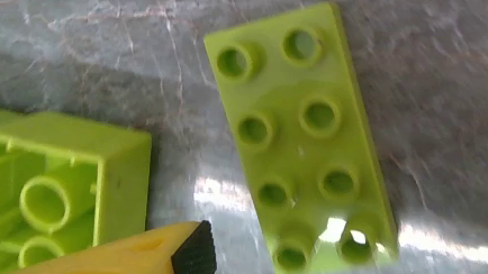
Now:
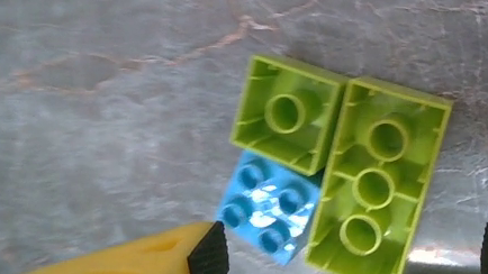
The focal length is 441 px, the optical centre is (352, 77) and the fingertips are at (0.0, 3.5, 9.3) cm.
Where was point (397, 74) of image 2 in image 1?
[90, 104]
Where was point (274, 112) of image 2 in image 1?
out of view
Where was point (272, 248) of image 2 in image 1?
out of view
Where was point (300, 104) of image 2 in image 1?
out of view
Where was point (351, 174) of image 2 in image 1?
[18, 243]
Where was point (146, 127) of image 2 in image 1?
out of view
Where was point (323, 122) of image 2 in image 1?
out of view
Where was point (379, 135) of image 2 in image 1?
[37, 197]
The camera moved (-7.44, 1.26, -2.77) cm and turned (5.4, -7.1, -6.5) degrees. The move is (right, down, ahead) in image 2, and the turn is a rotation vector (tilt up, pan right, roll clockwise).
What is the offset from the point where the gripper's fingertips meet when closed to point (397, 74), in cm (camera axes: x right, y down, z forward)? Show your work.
Match in image 1: (90, 104)
Lens distortion: small
Corrected for the turn = (90, 104) rotated by (-5.4, 7.1, 6.5) degrees = (154, 118)
Disparity in x = 154 - 397 = -243 px
Pixels from centre = 154 - 352 = -198 px
Depth = (focal length * move right - pixels from centre * move ahead) / disparity = (441 * (-7.44) - (-198) * (-2.77)) / (-243) = (-3281.04 - 548.46) / (-243) = -3829.5 / (-243) = 15.8 cm
Right of the camera = (x - centre x) * depth / focal length = (397 - 352) * 15.8 / 441 = 1.6 cm
Down from the camera = (y - centre y) * depth / focal length = (74 - 77) * 15.8 / 441 = -0.1 cm
From the fingertips = (right, down, depth) - fingertips = (1.6, -0.1, 15.8) - (0.0, 3.5, 9.3) = (1.6, -3.6, 6.5) cm
Would closing now pinch that exact spot? no
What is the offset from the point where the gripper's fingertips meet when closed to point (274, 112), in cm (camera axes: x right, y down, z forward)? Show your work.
Match in image 1: out of view, so can't triangulate
Depth: about 14.7 cm
Right of the camera = (x - centre x) * depth / focal length = (274 - 352) * 14.7 / 441 = -2.6 cm
Down from the camera = (y - centre y) * depth / focal length = (112 - 77) * 14.7 / 441 = 1.2 cm
From the fingertips = (right, down, depth) - fingertips = (-2.6, 1.2, 14.7) - (0.0, 3.5, 9.3) = (-2.6, -2.3, 5.4) cm
Would closing now pinch that exact spot? no
